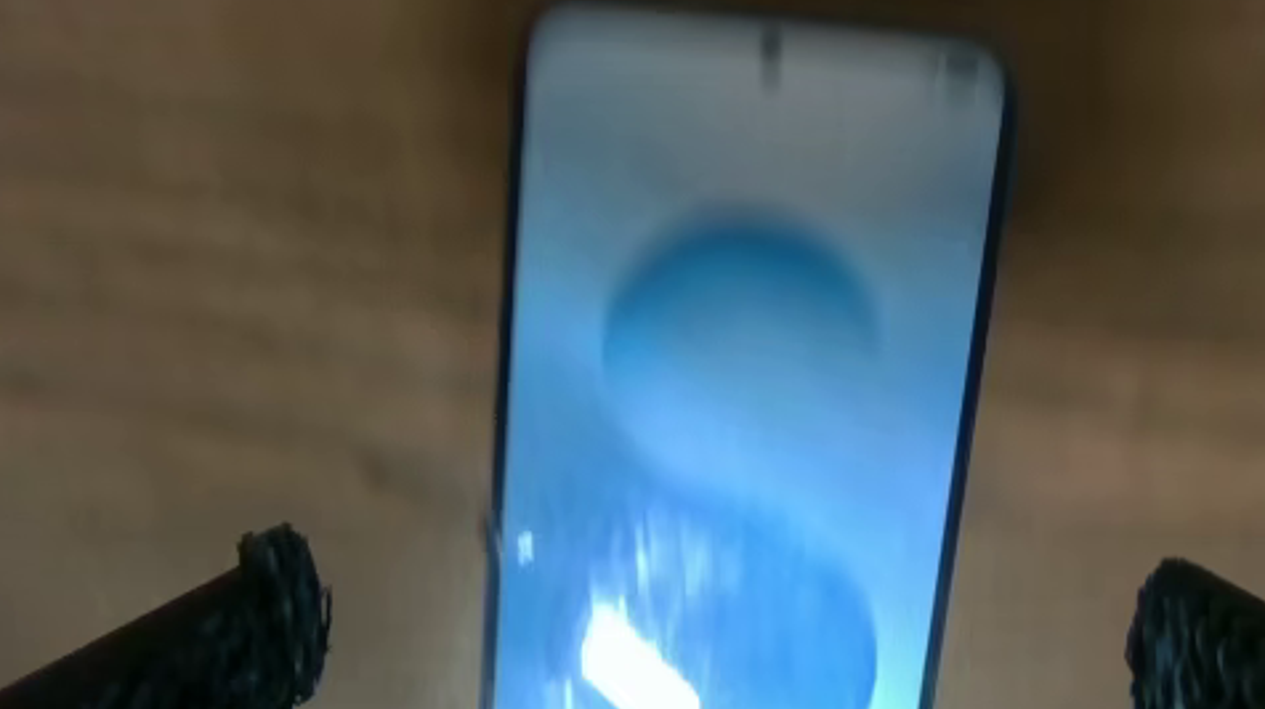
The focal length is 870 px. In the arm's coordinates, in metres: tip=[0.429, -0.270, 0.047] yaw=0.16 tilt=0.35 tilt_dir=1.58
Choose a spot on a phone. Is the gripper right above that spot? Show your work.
Phone: pixel (764, 163)
Where the gripper would land: (705, 496)
Gap right in the picture ≈ 0.008 m
Gap up in the picture ≈ 0.052 m
Picture right, in the arm's axes = (cos(yaw), sin(yaw)) = (cos(0.16), sin(0.16)) = (0.987, 0.159)
Picture up, in the arm's axes = (-sin(yaw), cos(yaw)) = (-0.159, 0.987)
Move = gap right × picture right + gap up × picture up = 0.008 × (0.987, 0.159) + 0.052 × (-0.159, 0.987) = (0.000, 0.053) m
New position = tip + move = (0.429, -0.270) + (0.000, 0.053) = (0.429, -0.217) m
Length of the move = √(0.000² + 0.053²) = 0.053 m
Lined up (within 0.02 m)? 0.053 ≥ 0.02, so no
